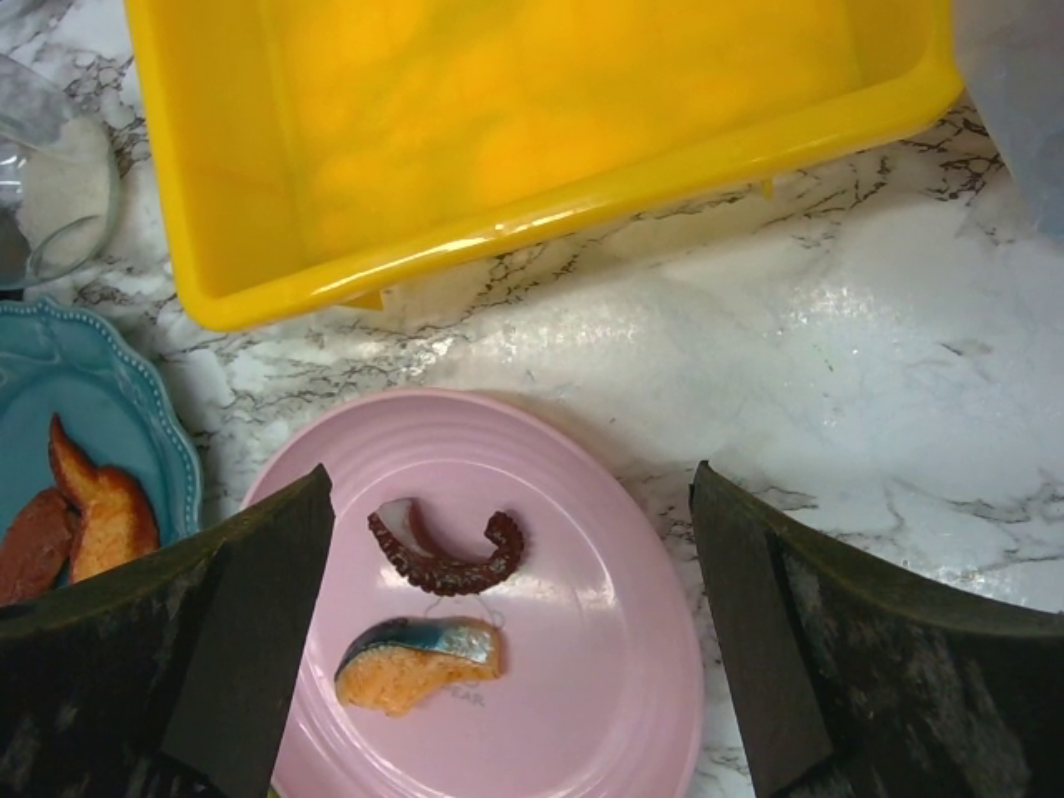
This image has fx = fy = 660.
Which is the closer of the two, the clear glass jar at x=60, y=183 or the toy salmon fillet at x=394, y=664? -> the toy salmon fillet
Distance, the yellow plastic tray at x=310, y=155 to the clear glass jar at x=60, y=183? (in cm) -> 13.9 cm
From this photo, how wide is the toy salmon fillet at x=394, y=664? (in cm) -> 3.3 cm
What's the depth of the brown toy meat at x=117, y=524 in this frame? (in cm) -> 29.7 cm
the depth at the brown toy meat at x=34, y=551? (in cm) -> 31.4 cm
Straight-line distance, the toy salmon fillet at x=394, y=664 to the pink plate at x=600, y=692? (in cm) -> 8.3 cm
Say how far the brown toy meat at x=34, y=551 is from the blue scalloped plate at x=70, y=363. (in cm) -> 9.3 cm
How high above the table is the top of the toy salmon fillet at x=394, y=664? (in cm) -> 1.5 cm
